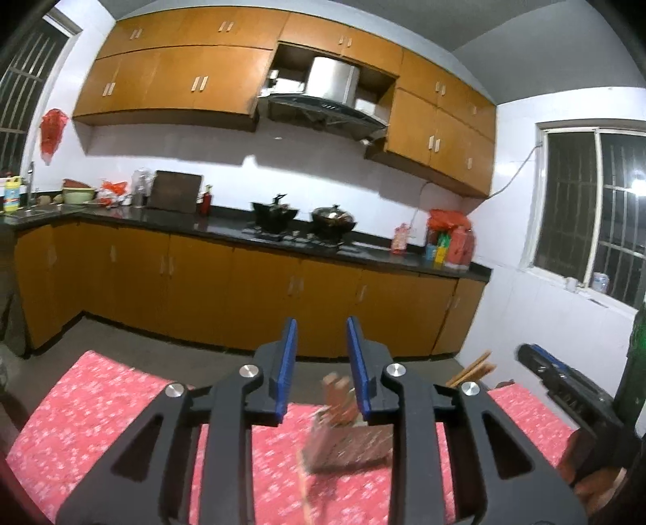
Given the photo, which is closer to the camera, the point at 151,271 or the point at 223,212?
the point at 151,271

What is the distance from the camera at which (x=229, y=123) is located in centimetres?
147.1

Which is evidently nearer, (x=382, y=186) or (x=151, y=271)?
(x=151, y=271)

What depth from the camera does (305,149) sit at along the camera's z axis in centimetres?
176.9

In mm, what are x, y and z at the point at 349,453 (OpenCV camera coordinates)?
(37, 265, 270)

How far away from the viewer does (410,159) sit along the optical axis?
1604 millimetres

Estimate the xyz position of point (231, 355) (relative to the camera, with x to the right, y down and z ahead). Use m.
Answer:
(-0.582, 0.591, 1.435)

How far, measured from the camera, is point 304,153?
177.6cm

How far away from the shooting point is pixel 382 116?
5.251ft

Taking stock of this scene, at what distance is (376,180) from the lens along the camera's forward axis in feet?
6.387

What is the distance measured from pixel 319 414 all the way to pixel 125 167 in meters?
2.237

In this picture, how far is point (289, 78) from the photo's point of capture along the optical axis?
5.161 ft

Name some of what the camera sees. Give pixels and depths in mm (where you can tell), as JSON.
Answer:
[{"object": "red floral tablecloth", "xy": [101, 408]}, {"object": "perforated metal utensil holder", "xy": [347, 444], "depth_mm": 259}]

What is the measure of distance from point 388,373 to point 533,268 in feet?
6.765

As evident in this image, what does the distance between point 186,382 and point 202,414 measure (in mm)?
1350

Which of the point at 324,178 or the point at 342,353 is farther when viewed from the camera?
the point at 324,178

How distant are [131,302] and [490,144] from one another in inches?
121.58

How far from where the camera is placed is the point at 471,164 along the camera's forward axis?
169.6 centimetres
